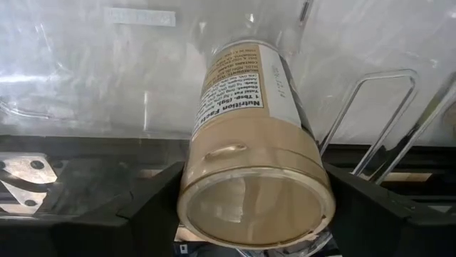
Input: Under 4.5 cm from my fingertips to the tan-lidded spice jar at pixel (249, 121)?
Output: Yes.
